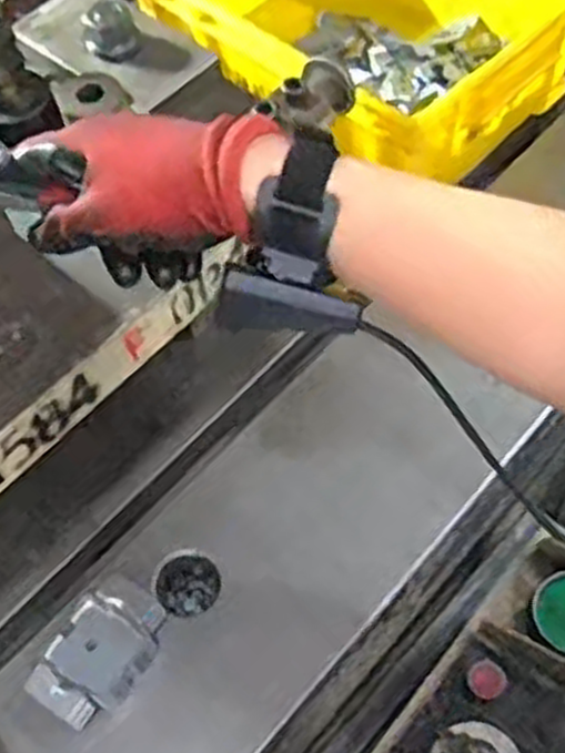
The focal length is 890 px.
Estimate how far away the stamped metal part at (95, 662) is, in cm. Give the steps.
Edges: (143, 589), (53, 715)
True size ≈ 10.0 cm
Size in pixels = √((143 - 53)² + (715 - 589)²) = 155 px
Depth = focal length · true size / size in pixels = 890 · 10.0 / 155 = 57.4 cm
